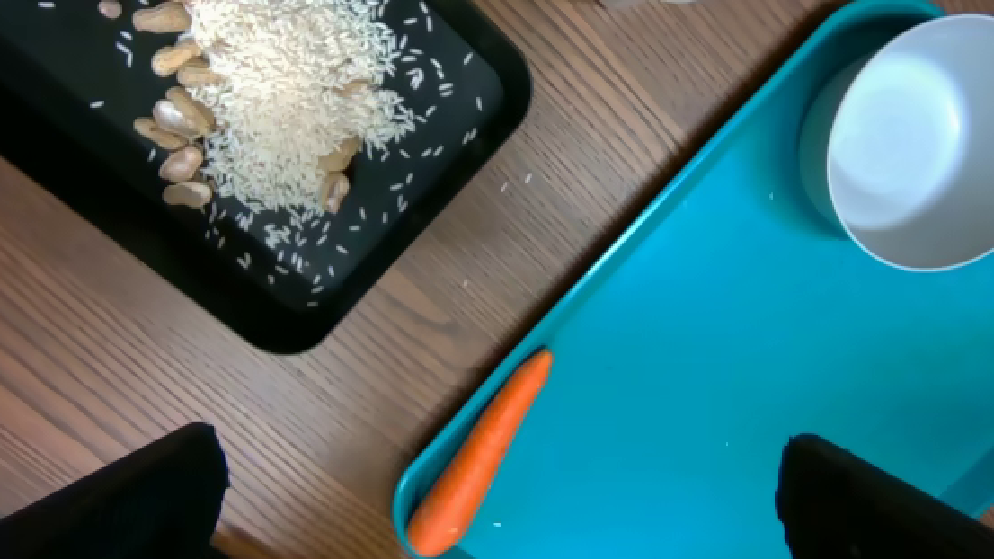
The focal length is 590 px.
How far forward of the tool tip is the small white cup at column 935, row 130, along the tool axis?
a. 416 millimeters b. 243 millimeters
b. 243 millimeters
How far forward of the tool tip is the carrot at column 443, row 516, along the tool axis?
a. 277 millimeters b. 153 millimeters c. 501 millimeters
b. 153 millimeters
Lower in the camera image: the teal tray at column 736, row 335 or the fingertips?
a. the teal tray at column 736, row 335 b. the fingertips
b. the fingertips
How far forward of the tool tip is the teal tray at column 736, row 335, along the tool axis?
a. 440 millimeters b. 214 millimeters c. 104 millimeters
b. 214 millimeters
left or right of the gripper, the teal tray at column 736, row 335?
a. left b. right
b. right
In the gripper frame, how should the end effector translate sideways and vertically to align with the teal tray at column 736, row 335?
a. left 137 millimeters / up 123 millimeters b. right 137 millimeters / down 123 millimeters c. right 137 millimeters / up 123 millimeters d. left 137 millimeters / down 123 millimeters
b. right 137 millimeters / down 123 millimeters
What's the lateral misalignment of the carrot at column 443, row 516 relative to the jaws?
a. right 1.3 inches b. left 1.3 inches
b. left 1.3 inches
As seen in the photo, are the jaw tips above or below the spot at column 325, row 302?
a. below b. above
a. below
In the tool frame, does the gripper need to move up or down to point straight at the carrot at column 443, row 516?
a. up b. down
b. down
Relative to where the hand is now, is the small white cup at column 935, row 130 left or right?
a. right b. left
a. right
